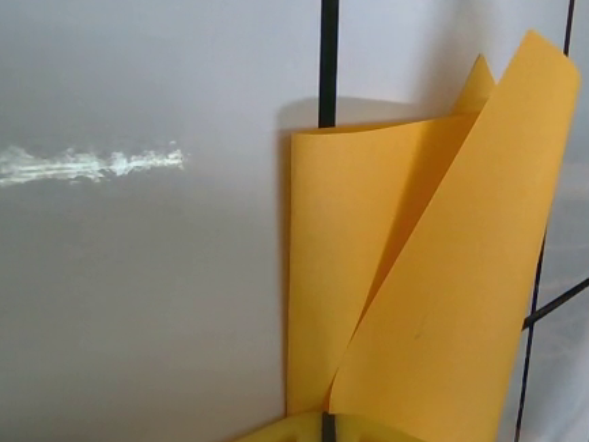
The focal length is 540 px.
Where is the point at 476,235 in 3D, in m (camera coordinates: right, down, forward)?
(0.034, 0.003, 0.100)

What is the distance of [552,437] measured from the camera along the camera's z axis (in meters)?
0.20

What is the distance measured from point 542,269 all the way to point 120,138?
0.14 meters

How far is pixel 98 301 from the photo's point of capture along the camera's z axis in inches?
2.47

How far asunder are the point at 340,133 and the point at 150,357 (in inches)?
1.70

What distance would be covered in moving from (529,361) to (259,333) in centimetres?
12.4

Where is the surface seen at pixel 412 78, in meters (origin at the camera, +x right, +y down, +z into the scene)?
(0.022, -0.026, 0.100)

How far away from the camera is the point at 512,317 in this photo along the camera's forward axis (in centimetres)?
10.9

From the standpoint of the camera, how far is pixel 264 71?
7.5 centimetres

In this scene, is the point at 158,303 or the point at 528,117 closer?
the point at 158,303

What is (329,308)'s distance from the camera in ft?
0.29

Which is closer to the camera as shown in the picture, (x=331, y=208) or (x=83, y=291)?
(x=83, y=291)

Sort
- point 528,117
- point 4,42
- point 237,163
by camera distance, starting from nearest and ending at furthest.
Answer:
1. point 4,42
2. point 237,163
3. point 528,117

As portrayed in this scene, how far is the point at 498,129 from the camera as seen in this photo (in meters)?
0.10

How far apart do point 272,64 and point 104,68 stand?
0.03 metres

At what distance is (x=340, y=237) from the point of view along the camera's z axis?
8.6 cm

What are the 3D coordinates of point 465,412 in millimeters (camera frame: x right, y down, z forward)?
(34, 38, 104)

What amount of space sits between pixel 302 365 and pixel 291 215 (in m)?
0.03

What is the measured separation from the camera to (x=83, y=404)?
2.49 inches

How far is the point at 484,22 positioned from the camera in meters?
0.12

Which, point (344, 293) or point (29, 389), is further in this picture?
point (344, 293)

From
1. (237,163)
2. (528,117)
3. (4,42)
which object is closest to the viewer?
(4,42)
